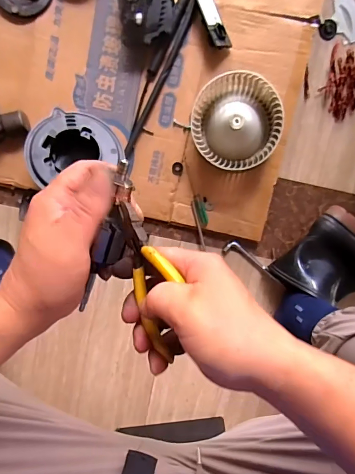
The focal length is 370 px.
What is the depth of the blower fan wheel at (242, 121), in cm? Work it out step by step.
Edges: (237, 70), (237, 172)
Real span ≈ 17.0 cm
Span in pixels = 172 − 70 = 102 px
Distance from the camera = focal length × real span / span in pixels = 370 × 17.0 / 102 = 61.7 cm
